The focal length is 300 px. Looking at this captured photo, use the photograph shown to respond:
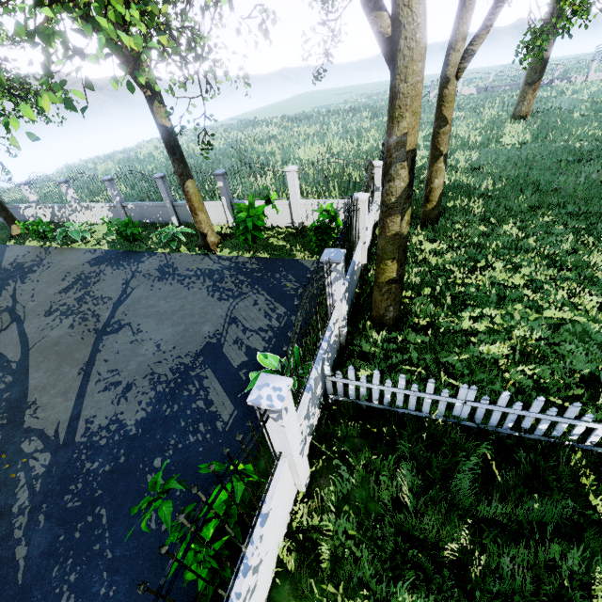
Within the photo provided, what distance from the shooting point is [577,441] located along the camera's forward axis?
4984mm

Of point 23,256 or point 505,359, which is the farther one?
point 23,256

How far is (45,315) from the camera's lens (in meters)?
10.4

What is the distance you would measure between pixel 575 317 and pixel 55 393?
12.4m

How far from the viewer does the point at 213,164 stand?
23.2m

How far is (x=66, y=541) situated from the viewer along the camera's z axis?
16.0 feet

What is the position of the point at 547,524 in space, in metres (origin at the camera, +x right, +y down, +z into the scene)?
(3.53, 3.20, 4.31)

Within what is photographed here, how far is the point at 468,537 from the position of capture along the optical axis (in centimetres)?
401

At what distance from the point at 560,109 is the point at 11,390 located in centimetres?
3660

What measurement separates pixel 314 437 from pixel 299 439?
4.45ft

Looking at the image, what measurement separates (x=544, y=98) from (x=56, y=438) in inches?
1666

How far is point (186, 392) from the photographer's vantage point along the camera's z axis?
695cm

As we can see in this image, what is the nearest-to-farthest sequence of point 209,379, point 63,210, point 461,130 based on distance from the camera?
point 209,379, point 63,210, point 461,130

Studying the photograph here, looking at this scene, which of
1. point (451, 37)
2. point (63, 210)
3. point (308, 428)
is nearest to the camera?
point (308, 428)

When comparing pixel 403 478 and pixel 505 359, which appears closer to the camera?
pixel 403 478

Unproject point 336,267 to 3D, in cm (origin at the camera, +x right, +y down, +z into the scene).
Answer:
(70, -67, 601)

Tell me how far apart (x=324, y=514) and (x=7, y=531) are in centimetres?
539

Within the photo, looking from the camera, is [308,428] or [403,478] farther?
[308,428]

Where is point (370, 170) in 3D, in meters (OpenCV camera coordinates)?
(2.26, -4.26, 9.84)

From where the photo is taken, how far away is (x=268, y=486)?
388 cm

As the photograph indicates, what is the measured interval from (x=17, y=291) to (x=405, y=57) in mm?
15375

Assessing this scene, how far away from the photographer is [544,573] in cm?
382

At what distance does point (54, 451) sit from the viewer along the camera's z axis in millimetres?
6199
